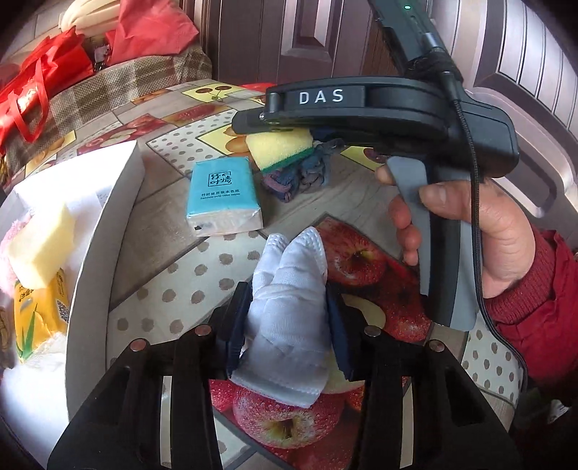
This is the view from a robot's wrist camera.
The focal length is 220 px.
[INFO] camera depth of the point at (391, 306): 13.2 centimetres.
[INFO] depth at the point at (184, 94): 39.2 centimetres.
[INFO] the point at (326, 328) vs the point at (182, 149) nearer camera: The point at (326, 328).
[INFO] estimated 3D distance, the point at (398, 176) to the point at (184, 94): 50.0 centimetres.
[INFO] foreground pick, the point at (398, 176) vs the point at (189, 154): The point at (398, 176).
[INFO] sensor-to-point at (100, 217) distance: 10.5 centimetres.
